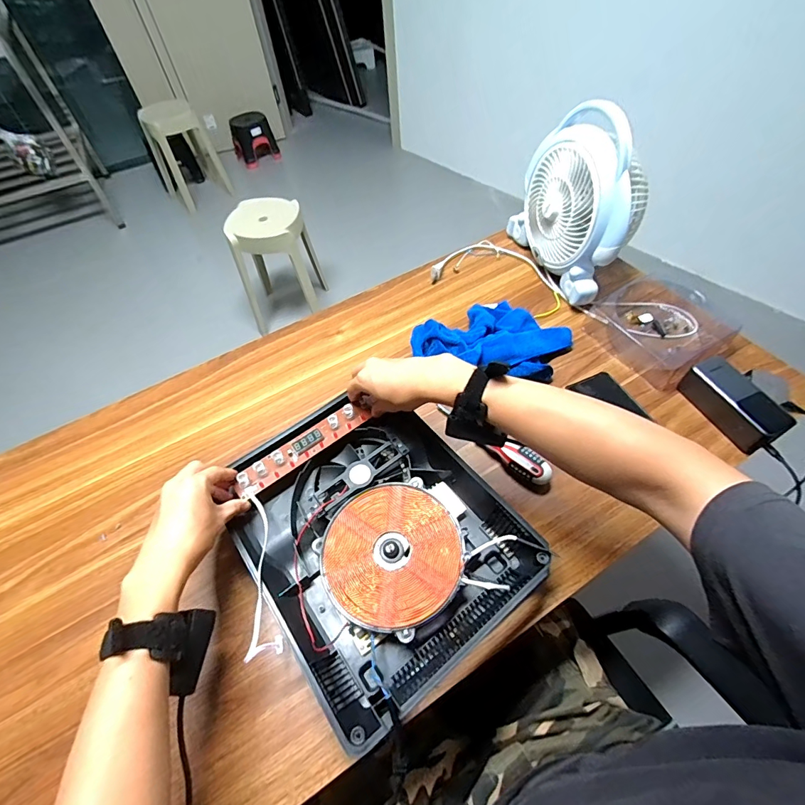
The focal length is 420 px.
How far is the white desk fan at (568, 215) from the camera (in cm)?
70.7
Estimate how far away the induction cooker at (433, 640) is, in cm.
50.1
